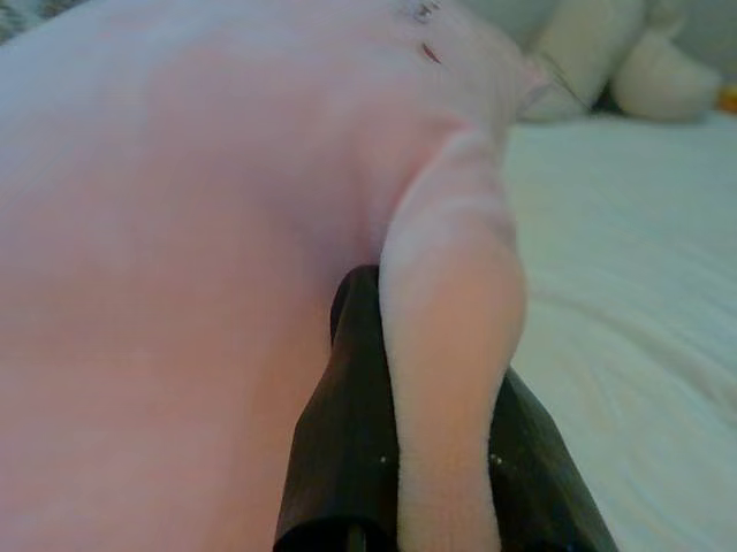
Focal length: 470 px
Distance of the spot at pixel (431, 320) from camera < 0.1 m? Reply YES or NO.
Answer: YES.
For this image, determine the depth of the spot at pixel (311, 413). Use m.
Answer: 0.063 m.
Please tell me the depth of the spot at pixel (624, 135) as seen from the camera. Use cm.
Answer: 92.1 cm.
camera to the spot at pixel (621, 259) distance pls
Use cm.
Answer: 51.5 cm.
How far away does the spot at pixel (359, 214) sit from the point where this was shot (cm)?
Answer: 10.4 cm.
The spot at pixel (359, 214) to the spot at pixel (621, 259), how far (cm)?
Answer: 49.8 cm.
